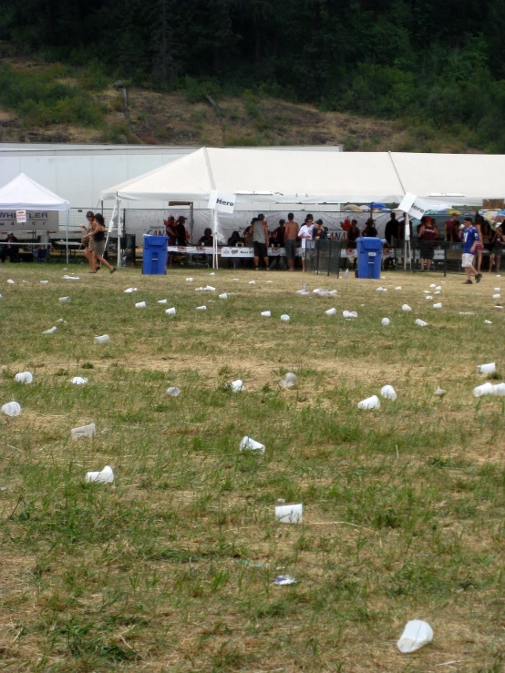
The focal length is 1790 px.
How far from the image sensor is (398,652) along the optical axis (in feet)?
17.4

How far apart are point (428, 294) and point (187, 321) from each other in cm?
1193

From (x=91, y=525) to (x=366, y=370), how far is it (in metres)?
7.58

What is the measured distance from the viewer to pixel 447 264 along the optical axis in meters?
49.2

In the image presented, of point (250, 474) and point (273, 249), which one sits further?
point (273, 249)

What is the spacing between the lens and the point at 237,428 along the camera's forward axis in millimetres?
10377

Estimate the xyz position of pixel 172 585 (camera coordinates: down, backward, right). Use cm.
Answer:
(85, -611, -27)

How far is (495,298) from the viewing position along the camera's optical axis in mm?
30976

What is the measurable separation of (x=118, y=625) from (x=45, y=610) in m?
0.29

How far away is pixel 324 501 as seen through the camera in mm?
7847

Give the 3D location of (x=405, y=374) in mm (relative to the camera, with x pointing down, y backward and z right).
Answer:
(301, -14039, 1200)

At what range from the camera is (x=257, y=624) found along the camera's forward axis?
5622mm

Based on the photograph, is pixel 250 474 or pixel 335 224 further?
pixel 335 224

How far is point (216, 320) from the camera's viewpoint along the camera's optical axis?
21.1 meters

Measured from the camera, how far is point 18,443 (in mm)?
9531

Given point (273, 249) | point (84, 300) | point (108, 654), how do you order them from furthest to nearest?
point (273, 249) → point (84, 300) → point (108, 654)

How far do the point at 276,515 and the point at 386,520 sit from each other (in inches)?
17.9

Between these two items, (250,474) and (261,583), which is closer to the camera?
(261,583)

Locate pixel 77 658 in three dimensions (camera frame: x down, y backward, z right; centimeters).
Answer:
(93, -517, -51)

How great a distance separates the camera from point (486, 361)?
50.7 ft

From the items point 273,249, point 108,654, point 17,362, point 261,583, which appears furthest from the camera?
point 273,249

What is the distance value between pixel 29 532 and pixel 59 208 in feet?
146

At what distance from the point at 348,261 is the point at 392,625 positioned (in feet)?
146
